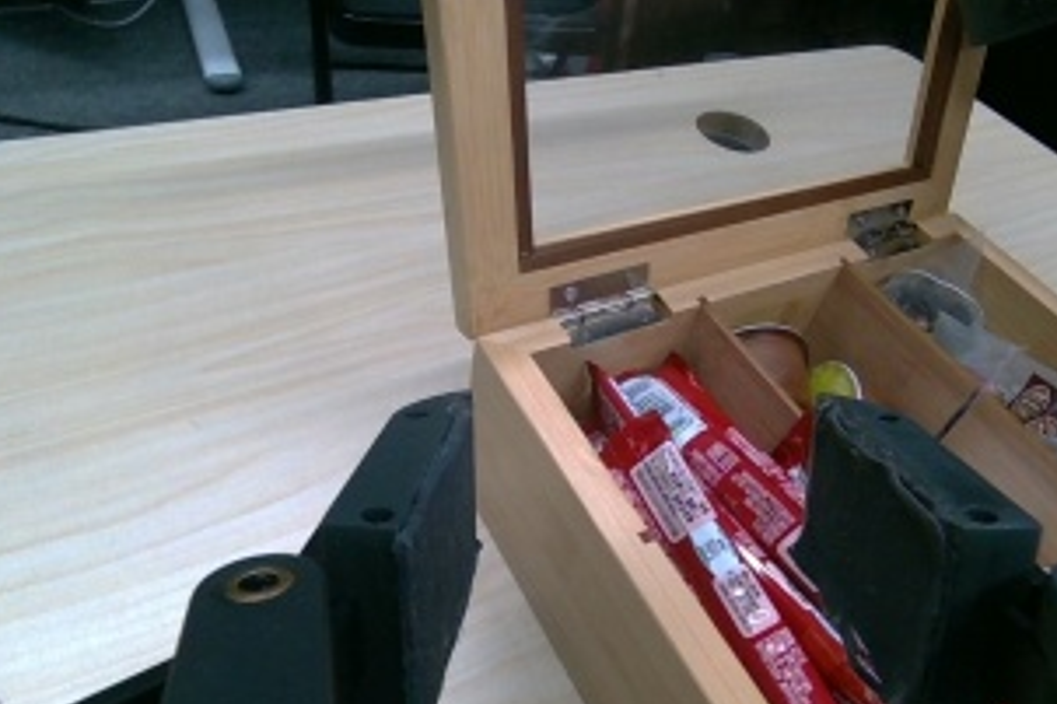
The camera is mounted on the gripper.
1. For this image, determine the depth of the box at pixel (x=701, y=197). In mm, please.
Somewhere near 263mm.
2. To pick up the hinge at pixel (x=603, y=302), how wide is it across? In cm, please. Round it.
That'd be about 2cm.
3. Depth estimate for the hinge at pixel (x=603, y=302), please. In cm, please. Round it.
Maybe 25cm.
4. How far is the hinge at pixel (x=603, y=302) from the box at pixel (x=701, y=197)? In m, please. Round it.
Somewhere around 0.05m.
